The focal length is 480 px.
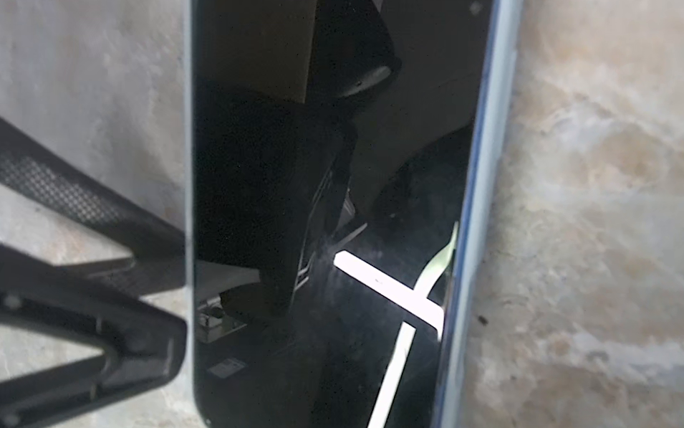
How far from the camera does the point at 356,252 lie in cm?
10.7

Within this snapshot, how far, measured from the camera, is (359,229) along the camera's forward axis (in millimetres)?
105

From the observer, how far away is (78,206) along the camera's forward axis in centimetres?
12.8

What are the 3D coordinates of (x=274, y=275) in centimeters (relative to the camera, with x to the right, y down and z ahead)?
(-1.6, 1.4, 11.8)

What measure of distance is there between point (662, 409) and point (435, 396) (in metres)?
0.04

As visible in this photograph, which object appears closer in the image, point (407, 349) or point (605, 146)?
point (605, 146)

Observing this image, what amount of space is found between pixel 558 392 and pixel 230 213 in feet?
0.28

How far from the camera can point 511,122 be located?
3.64 inches

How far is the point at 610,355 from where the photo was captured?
0.09 m

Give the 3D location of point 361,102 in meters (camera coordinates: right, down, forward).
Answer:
(0.004, -0.021, 0.100)

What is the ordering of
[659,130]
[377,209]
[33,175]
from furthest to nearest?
[33,175], [377,209], [659,130]

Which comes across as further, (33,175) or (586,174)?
(33,175)

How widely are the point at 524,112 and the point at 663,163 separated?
2.6cm

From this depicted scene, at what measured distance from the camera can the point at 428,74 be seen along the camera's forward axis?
92mm

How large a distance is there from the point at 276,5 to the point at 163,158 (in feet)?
0.19

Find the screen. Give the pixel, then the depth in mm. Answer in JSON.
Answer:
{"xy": [330, 142], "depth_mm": 105}

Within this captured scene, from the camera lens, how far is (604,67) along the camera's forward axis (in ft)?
0.27

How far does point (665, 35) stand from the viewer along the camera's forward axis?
7.8 cm
